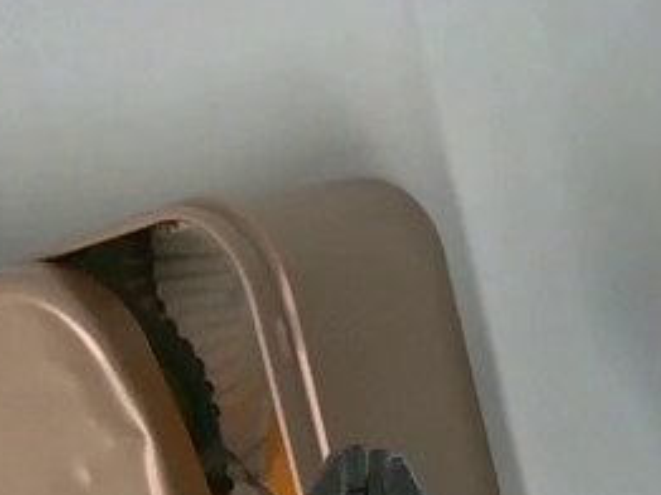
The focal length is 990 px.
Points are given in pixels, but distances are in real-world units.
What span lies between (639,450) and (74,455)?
0.116 m

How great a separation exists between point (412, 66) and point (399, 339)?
0.194 feet

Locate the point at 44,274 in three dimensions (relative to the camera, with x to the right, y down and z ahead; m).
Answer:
(-0.060, 0.006, 0.209)

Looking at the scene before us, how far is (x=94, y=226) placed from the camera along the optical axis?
290 millimetres

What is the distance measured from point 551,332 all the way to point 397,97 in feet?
0.199

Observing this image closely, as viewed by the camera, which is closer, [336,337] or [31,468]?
[336,337]

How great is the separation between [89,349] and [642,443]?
0.369 ft

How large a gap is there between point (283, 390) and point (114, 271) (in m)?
0.077

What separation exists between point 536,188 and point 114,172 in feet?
0.428

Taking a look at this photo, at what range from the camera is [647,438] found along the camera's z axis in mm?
189

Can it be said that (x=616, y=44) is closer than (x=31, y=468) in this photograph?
Yes

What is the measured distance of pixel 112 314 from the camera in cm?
20.7

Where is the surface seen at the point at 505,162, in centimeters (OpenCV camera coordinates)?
(3.6, -1.7, 20.2)

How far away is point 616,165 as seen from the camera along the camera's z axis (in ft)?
0.614

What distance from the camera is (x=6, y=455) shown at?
0.216 metres

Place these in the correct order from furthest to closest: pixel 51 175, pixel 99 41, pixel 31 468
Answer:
pixel 51 175
pixel 99 41
pixel 31 468

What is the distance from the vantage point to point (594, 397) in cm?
19.6

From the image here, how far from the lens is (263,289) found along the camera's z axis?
179 mm

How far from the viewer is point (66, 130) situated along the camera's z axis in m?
0.292

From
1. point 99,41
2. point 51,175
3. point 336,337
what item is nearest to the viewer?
point 336,337

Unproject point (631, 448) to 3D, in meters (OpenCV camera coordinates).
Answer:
(0.060, 0.040, 0.192)

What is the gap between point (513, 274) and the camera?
0.204 m
